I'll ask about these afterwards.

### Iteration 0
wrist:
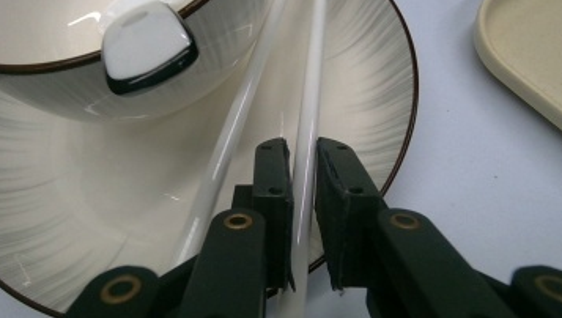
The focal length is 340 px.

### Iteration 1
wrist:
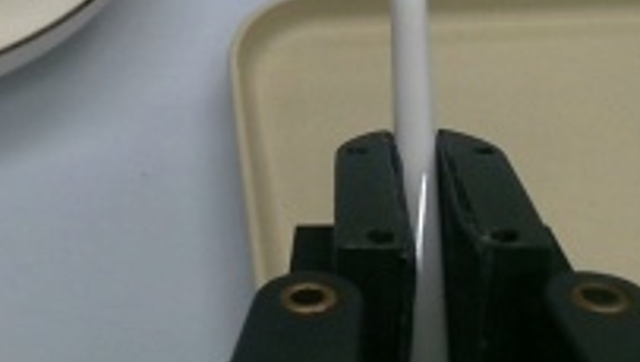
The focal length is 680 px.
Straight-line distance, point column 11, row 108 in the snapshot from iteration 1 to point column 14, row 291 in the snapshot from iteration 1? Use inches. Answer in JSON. {"answer_in": 2.5}
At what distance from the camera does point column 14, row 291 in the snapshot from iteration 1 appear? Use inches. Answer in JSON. {"answer_in": 7.0}

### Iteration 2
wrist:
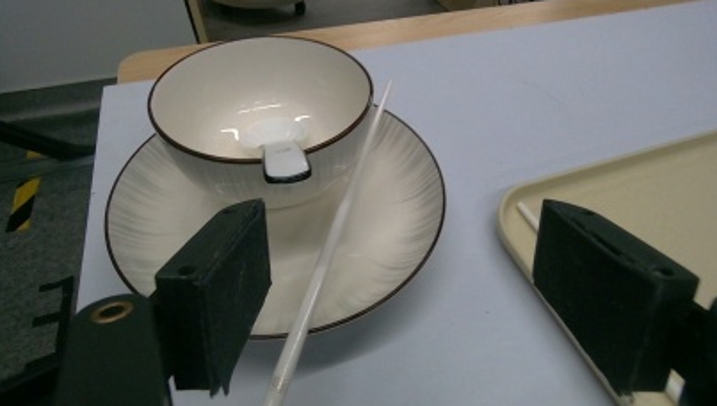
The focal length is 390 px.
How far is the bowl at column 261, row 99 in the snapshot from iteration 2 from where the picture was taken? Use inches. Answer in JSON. {"answer_in": 9.7}

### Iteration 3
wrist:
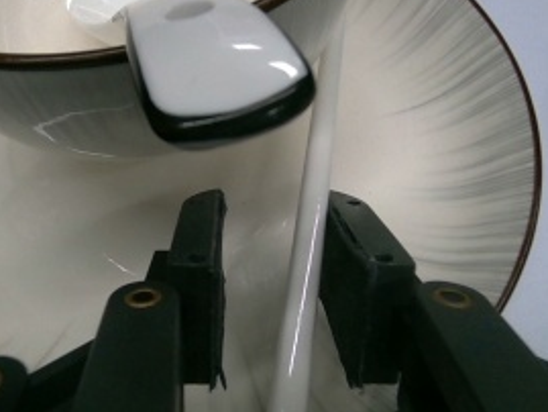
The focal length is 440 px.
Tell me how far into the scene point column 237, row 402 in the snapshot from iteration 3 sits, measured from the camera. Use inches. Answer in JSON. {"answer_in": 4.0}

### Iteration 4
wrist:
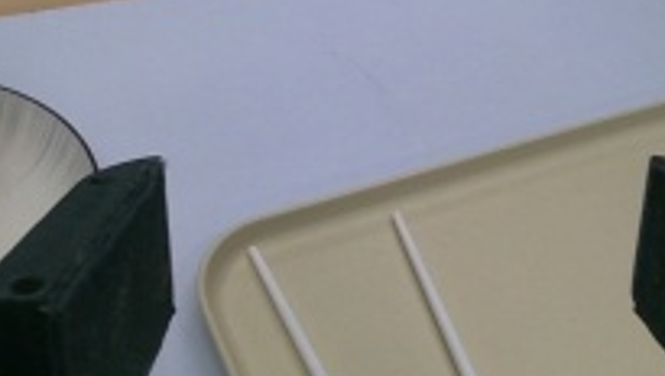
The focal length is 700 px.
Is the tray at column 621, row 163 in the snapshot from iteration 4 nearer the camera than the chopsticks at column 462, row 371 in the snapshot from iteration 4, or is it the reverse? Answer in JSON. {"answer": "chopsticks"}
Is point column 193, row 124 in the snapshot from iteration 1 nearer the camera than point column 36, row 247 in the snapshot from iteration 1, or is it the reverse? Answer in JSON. {"answer": "point column 36, row 247 in the snapshot from iteration 1"}
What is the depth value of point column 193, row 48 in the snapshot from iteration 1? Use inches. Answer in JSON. {"answer_in": 9.2}
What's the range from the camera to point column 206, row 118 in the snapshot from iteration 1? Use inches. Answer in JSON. {"answer_in": 8.5}
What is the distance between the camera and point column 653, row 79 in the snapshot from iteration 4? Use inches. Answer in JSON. {"answer_in": 16.4}
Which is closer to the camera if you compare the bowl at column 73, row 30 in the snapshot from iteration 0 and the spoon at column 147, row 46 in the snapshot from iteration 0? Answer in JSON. {"answer": "spoon"}
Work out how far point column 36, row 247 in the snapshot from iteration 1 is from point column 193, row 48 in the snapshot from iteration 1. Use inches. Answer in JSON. {"answer_in": 3.4}
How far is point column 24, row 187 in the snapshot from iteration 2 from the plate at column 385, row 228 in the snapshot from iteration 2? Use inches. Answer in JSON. {"answer_in": 50.2}
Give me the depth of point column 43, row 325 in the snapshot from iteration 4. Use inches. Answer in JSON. {"answer_in": 2.6}
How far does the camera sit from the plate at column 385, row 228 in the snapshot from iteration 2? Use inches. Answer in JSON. {"answer_in": 8.9}
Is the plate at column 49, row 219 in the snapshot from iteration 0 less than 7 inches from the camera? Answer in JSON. {"answer": true}
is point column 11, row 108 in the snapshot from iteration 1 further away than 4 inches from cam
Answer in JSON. {"answer": true}
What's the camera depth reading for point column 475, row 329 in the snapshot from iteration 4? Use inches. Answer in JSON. {"answer_in": 10.6}
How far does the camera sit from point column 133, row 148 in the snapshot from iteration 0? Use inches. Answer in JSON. {"answer_in": 5.7}
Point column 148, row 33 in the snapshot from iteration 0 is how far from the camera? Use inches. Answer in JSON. {"answer_in": 2.5}
